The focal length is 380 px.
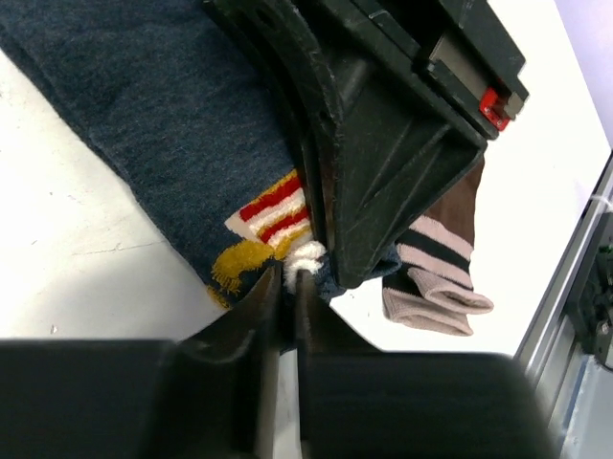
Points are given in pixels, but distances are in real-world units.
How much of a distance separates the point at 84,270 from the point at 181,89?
0.070 meters

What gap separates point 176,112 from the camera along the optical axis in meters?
0.132

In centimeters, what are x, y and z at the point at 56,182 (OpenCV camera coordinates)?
(-8.0, -1.6, 11.9)

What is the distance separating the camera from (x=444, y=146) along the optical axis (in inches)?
5.55

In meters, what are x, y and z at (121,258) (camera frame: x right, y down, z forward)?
(-0.063, 0.009, 0.127)

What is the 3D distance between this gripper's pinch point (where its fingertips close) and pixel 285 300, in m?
0.027

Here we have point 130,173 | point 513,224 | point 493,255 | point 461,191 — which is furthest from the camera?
point 513,224

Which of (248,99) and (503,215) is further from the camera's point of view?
(503,215)

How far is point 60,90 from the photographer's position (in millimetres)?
116

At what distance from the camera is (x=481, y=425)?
29mm

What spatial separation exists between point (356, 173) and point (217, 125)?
5.5cm

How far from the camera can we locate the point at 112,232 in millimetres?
127

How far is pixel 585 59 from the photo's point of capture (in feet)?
1.757

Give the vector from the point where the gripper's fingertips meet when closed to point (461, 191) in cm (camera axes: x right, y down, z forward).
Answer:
(11.0, -4.5, 10.0)

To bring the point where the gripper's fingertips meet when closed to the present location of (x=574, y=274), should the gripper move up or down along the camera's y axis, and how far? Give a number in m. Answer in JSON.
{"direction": "down", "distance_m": 0.024}

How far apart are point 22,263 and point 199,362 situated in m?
0.101

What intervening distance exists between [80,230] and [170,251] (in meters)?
0.029

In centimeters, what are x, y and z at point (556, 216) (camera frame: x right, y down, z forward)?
(25.1, -1.5, 37.0)

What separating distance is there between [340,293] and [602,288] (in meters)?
0.351

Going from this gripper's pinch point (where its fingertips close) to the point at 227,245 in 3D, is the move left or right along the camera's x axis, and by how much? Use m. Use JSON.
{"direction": "left", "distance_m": 0.023}

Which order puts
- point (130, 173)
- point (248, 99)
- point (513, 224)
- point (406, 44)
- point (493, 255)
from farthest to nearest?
point (513, 224)
point (493, 255)
point (248, 99)
point (130, 173)
point (406, 44)

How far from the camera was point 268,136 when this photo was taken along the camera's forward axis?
0.151m

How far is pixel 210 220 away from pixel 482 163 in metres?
0.209

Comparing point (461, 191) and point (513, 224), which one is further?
point (513, 224)

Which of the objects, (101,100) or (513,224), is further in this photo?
(513,224)

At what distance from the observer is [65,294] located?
0.379 feet

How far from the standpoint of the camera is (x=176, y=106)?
0.433 ft
